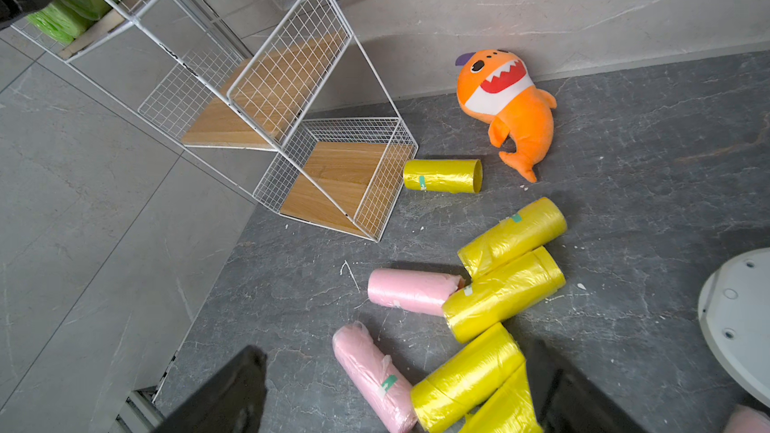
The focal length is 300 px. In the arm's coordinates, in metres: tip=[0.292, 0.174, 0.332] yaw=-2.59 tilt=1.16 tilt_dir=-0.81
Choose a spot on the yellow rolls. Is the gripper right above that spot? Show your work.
Yellow rolls: at (468, 379)
Spot straight below the gripper: (524, 410)
Error right in the picture ≈ -0.054 m
Error up in the picture ≈ 0.026 m
Picture right, in the arm's axes = (cos(yaw), sin(yaw)) = (cos(-2.59), sin(-2.59)) = (-0.852, -0.524)
Picture up, in the arm's axes = (-sin(yaw), cos(yaw)) = (0.524, -0.852)
Move = error right × picture right + error up × picture up = -0.054 × (-0.852, -0.524) + 0.026 × (0.524, -0.852) = (0.060, 0.006) m
New position = tip + move = (0.292, 0.174) + (0.060, 0.006) = (0.352, 0.180) m
Length of the move = √(0.060² + 0.006²) = 0.060 m
Lined up (within 0.02 m)? 0.060 ≥ 0.02, so no
